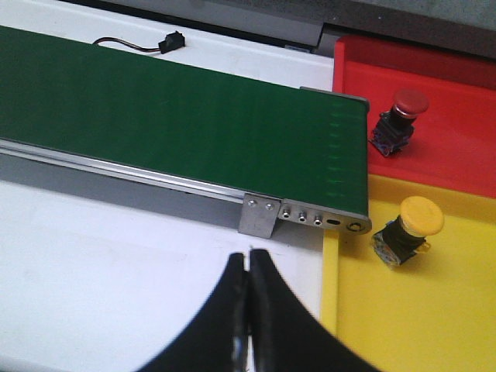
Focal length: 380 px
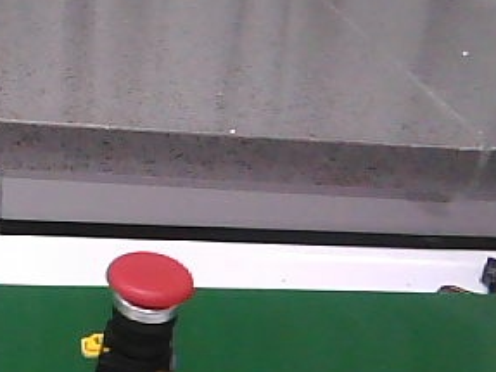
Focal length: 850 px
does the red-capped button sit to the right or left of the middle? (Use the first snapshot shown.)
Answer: right
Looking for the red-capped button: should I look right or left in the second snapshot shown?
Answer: left
